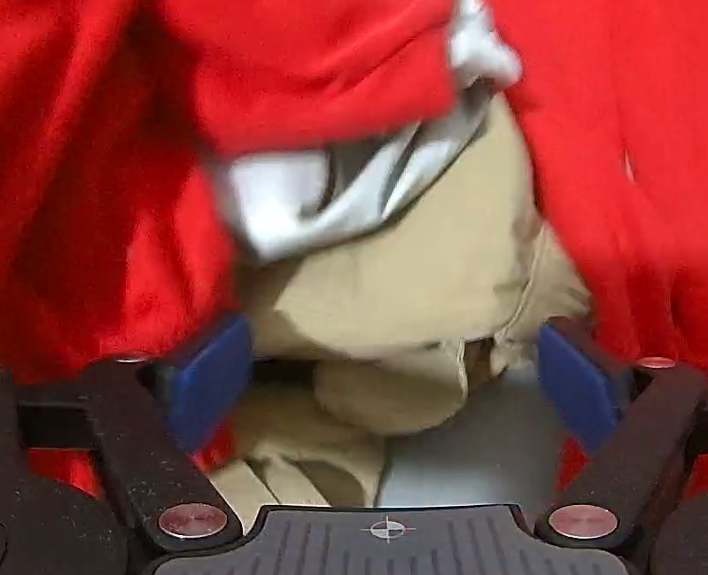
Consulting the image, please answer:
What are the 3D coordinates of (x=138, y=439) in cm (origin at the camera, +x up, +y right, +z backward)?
(-2.1, -2.8, -8.3)

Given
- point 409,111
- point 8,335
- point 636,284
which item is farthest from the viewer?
point 636,284

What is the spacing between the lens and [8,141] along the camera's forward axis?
117 millimetres

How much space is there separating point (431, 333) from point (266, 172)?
61mm

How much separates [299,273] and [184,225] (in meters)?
0.038

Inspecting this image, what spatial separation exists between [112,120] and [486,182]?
111mm

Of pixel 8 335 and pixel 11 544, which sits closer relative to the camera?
pixel 11 544

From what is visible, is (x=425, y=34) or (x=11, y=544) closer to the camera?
(x=11, y=544)

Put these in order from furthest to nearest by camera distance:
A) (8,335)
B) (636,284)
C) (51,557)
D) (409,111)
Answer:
1. (636,284)
2. (409,111)
3. (8,335)
4. (51,557)

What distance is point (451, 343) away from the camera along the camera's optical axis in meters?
0.174

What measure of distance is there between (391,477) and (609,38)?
278 mm

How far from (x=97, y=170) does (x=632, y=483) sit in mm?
124

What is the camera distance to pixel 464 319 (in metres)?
0.176

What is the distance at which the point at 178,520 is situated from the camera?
0.068m

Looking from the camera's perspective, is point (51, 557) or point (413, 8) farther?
point (413, 8)

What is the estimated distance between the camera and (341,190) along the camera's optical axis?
0.182m

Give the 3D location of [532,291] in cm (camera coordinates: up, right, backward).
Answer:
(-0.2, 4.9, -18.1)

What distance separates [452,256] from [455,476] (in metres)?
0.069

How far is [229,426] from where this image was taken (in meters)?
0.176

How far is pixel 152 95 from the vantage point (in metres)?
0.154

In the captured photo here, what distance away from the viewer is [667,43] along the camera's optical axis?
0.342 meters

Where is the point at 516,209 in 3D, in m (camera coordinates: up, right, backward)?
(0.023, 0.048, -0.192)

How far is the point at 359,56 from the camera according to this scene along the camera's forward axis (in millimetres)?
165
